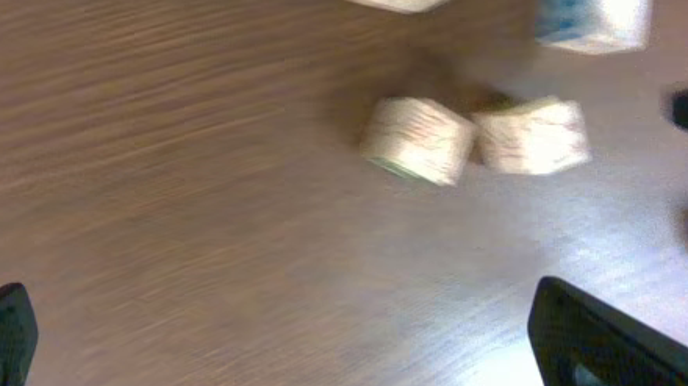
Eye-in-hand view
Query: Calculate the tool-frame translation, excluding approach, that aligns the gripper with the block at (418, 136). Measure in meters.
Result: 0.058 right, 0.029 down
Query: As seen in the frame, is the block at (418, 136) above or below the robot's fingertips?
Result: above
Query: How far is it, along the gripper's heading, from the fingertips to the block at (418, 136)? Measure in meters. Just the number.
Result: 0.129
